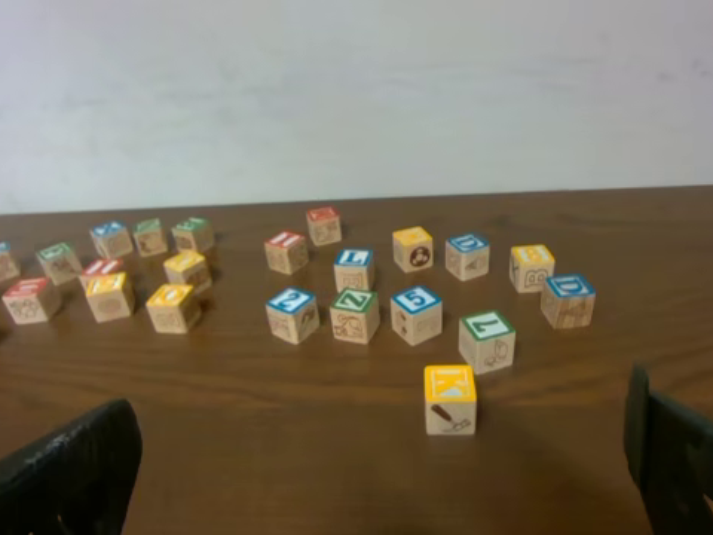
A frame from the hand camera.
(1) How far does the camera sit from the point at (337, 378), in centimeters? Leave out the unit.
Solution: 35.0
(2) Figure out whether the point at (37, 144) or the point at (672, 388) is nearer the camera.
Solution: point at (672, 388)
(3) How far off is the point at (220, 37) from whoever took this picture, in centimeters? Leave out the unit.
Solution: 54.3
